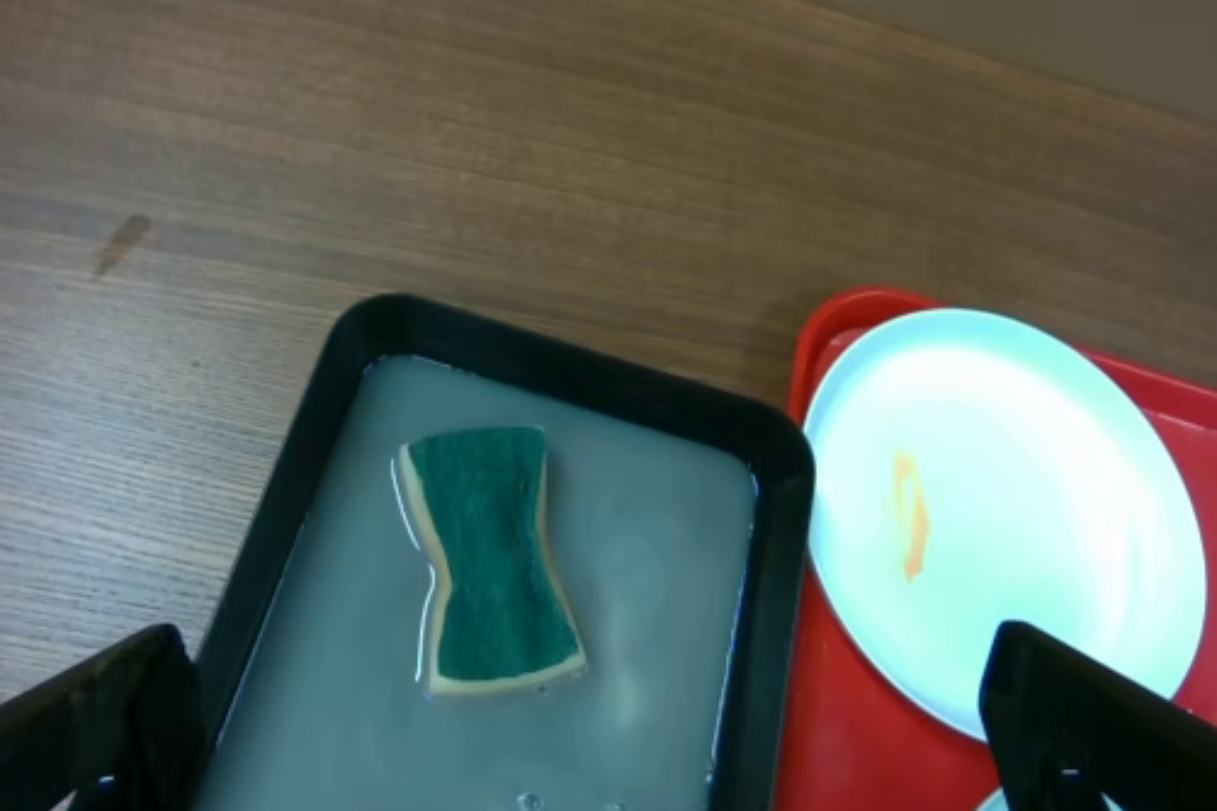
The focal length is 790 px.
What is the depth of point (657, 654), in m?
0.299
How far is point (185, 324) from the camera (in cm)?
31.8
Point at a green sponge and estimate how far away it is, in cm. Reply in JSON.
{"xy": [501, 644], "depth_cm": 26.5}
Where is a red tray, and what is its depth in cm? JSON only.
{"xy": [878, 763], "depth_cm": 30.1}
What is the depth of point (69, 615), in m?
0.272
